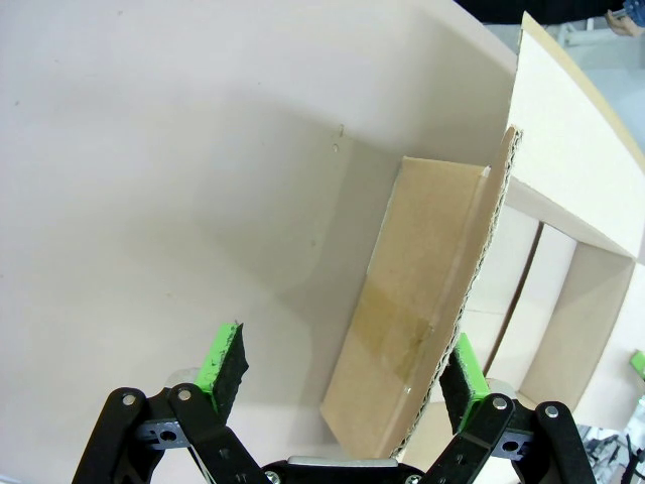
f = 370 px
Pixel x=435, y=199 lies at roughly 10 in from the camera.
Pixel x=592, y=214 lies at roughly 11 in from the camera.
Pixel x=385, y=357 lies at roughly 11 in from the camera.
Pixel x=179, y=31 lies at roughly 8 in from the camera.
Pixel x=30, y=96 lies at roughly 7 in from the camera.
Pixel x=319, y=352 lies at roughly 13 in from the camera.
